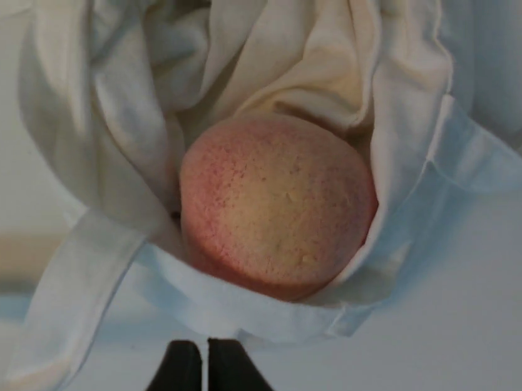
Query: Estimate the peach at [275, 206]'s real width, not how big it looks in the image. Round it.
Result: Approximately 3 inches
